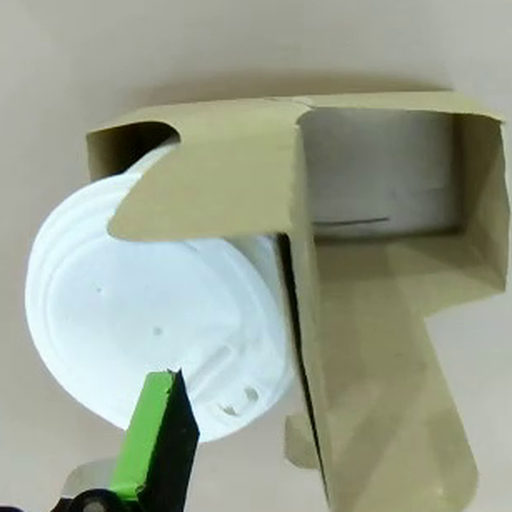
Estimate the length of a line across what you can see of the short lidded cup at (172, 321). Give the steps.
Physical size ≈ 8.9 cm
Opposite edges: (61, 202), (261, 416)
Size in pixels = √((261 − 61)² + (416 − 202)²) = 293 px
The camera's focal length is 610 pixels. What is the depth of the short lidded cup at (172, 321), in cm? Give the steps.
Depth = focal length × physical size / size in pixels = 610 × 8.9 / 293 = 18.5 cm
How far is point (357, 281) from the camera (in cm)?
29.7
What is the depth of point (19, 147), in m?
0.324
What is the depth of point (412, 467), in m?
0.160
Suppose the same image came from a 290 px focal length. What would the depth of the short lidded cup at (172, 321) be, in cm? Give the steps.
Depth = focal length × physical size / size in pixels = 290 × 8.9 / 293 = 8.8 cm
